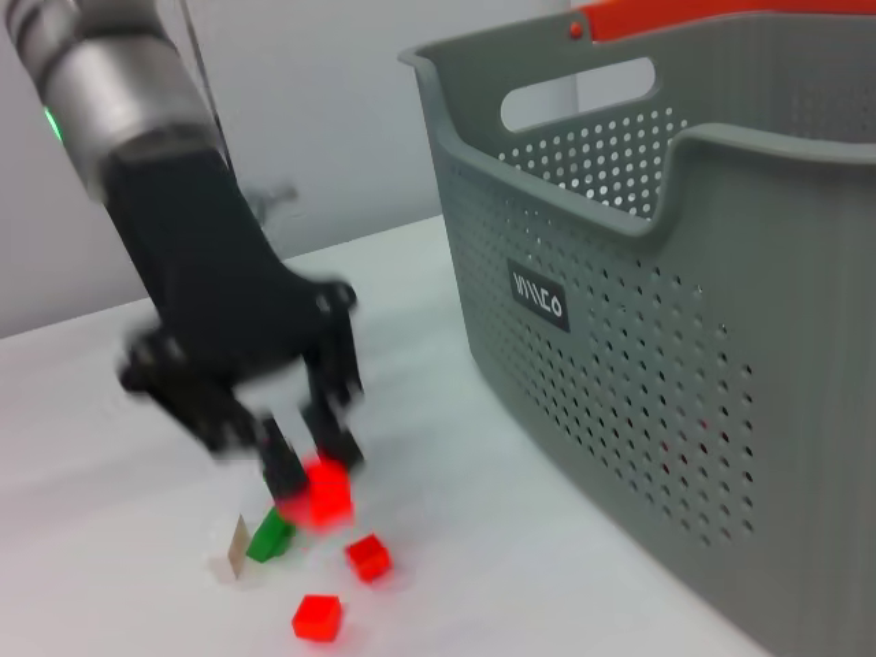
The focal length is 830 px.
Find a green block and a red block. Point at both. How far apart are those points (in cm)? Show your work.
Green block: at (271, 539), depth ≈ 40.5 cm
Red block: at (318, 616), depth ≈ 34.9 cm
Gap in the image plane ≈ 3.6 cm
Depth gap = 40.5 - 34.9 = 5.6 cm
Distance = sqrt(gap in the image plane^2 + depth gap^2) = sqrt(3.6^2 + 5.6^2) = 6.7 cm
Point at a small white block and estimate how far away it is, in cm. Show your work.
Pixel: (229, 539)
Edge pixels: (222, 582), (234, 518)
Apparent size = sqrt((234 - 222)^2 + (582 - 518)^2) = 65 px
Physical size ≈ 3.2 cm
Distance = focal length * physical size / apparent size = 830 * 3.2 / 65 = 40.9 cm
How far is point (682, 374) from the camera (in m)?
0.286
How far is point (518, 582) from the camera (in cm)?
36.5
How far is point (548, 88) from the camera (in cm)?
84.3
